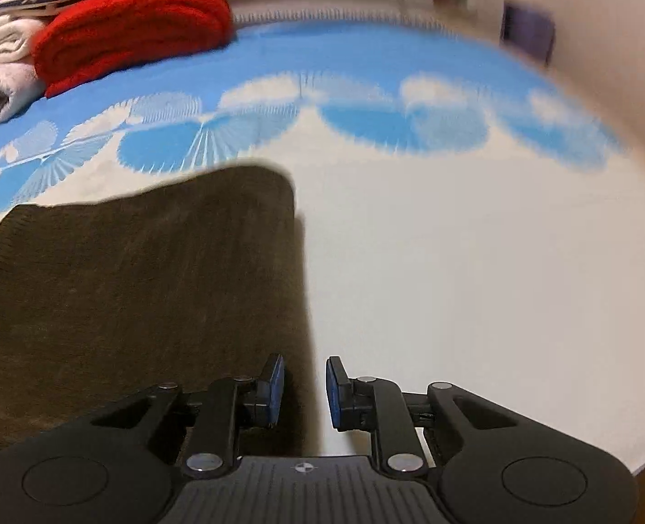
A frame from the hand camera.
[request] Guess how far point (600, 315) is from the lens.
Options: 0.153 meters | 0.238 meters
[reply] 0.238 meters
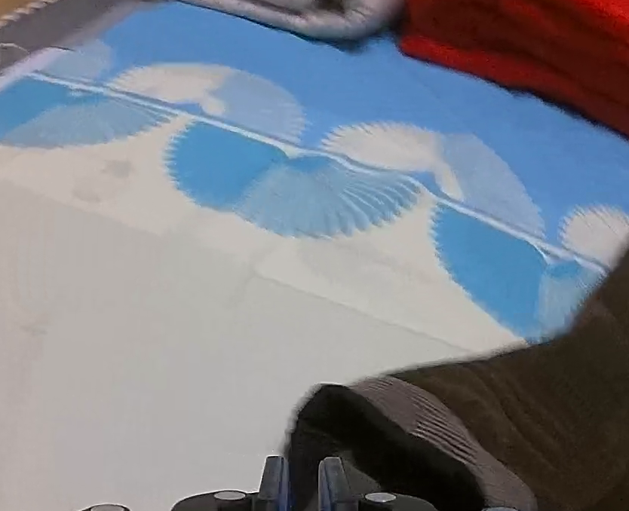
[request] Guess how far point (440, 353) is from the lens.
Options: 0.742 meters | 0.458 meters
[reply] 0.458 meters
